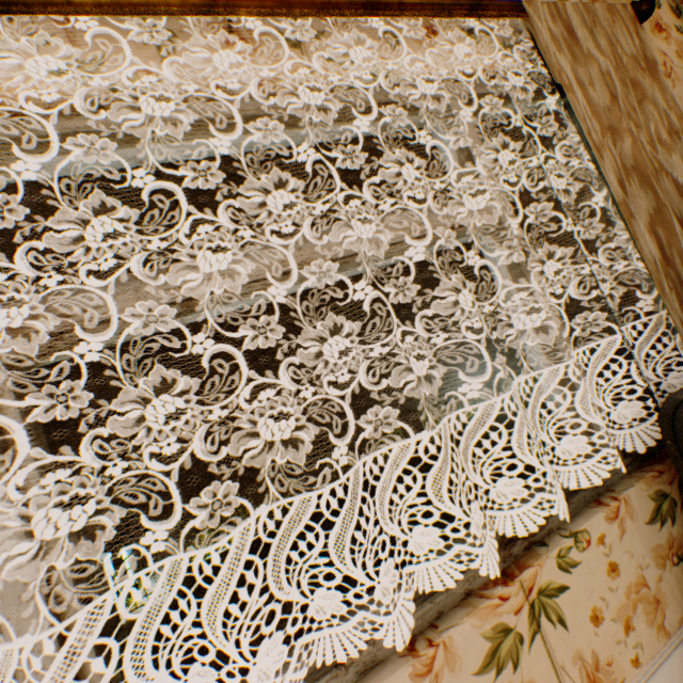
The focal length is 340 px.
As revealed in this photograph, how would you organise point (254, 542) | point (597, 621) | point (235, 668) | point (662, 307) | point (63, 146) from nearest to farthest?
point (63, 146) → point (597, 621) → point (662, 307) → point (235, 668) → point (254, 542)

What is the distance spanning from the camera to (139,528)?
82.1ft

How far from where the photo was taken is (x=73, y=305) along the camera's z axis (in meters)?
0.86

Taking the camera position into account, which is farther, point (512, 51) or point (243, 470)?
point (243, 470)

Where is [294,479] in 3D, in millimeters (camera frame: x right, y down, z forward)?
(-2786, 8106, 20031)

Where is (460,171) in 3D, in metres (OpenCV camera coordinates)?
(0.49, -0.70, 1.41)

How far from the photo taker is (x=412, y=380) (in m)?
50.8

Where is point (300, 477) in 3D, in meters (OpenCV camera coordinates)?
(-1.72, 5.70, 14.31)

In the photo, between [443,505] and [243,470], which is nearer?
[443,505]

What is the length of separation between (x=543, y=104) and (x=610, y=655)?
2219 millimetres

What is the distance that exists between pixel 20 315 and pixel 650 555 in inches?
80.6

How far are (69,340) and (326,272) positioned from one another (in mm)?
727

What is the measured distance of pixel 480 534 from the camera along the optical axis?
3.66 feet

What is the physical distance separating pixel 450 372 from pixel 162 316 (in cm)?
4416

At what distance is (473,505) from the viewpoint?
10711 millimetres

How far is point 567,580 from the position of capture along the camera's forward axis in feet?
3.51

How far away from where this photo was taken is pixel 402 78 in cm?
129

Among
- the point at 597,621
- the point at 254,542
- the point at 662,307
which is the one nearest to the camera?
the point at 597,621

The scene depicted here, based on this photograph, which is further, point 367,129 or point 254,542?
point 254,542

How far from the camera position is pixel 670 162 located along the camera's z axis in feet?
4.90

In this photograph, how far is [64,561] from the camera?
0.79 meters

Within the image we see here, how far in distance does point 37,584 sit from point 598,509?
1.60m

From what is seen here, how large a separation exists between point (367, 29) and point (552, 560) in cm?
193
